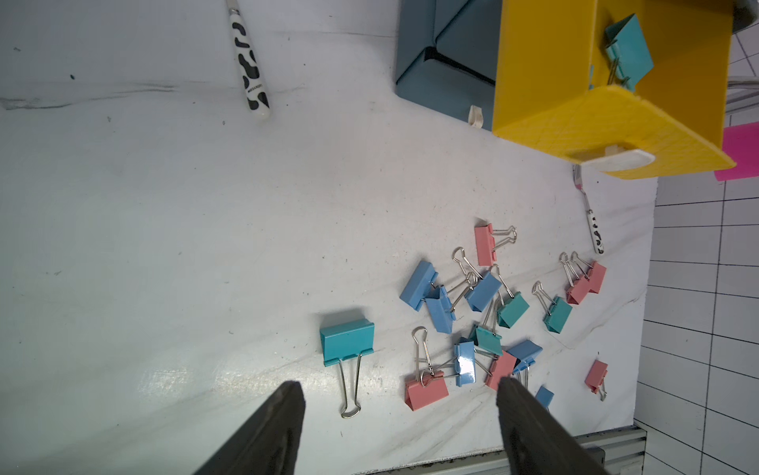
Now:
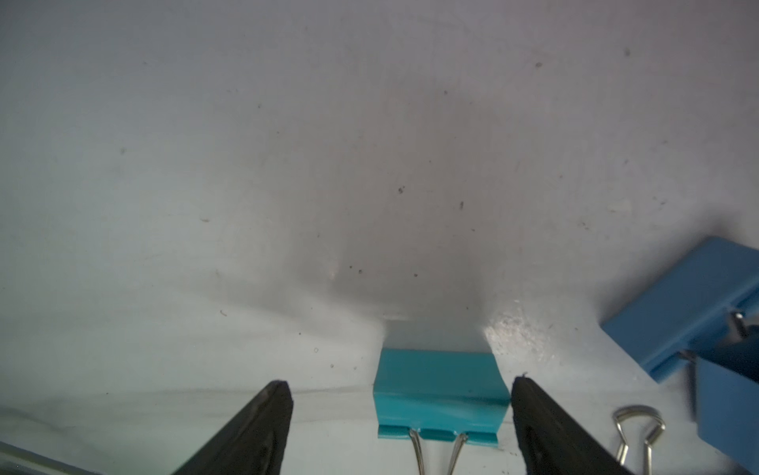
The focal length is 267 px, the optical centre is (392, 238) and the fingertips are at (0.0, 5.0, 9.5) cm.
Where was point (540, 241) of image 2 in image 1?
[374, 270]
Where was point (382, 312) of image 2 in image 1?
[318, 311]
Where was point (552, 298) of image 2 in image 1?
[382, 290]
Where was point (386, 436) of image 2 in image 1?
[329, 364]
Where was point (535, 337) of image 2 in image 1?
[379, 308]
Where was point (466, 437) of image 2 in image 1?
[361, 354]
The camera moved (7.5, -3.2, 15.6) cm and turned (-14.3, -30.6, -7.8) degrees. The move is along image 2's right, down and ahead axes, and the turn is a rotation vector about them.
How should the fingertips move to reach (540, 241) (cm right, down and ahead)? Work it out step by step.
Same point in image 1: (374, 270)
Lens distortion: small, but non-square pixels can throw off triangulation
Estimated depth ~ 10.0 cm
Right of the camera = (x - centre x) * depth / focal length = (540 - 392) * 10.0 / 267 = 5.5 cm
Down from the camera = (y - centre y) * depth / focal length = (241 - 238) * 10.0 / 267 = 0.1 cm
Offset = (right, down, depth) - fingertips = (5.5, 0.1, 10.0) - (0.0, 5.0, 9.5) = (5.5, -4.9, 0.5) cm
Would closing now pinch that exact spot? no
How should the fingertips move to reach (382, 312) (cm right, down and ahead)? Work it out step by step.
Same point in image 1: (318, 311)
Lens distortion: small
With the camera's turn undone = (318, 311) rotated by (14.3, 30.6, 7.8) degrees = (460, 241)
Parallax in x = 460 - 382 = 78 px
Pixels from centre = 460 - 392 = 68 px
Depth = (focal length * move right - pixels from centre * move ahead) / parallax = (267 * 7.5 - 68 * 15.6) / 78 = (2002.5 - 1060.8) / 78 = 941.7 / 78 = 12.1 cm
Right of the camera ~ -0.4 cm
Down from the camera ~ 3.1 cm
Offset = (right, down, depth) - fingertips = (-0.4, 3.1, 12.1) - (0.0, 5.0, 9.5) = (-0.4, -1.9, 2.6) cm
Would closing now pinch that exact spot? no
